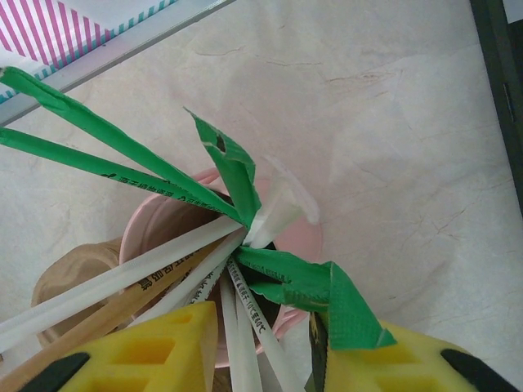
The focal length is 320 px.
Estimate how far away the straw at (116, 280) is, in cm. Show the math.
Physical span ≈ 1.1 cm
Endpoints: (111, 270), (120, 289)
Apparent span = sqrt((120 - 111)^2 + (289 - 270)^2) = 21 px
Depth = focal length * physical span / apparent span = 320 * 1.1 / 21 = 16.8 cm
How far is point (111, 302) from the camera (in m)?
0.166
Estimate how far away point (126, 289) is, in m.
0.172
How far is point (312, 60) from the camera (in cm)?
24.6
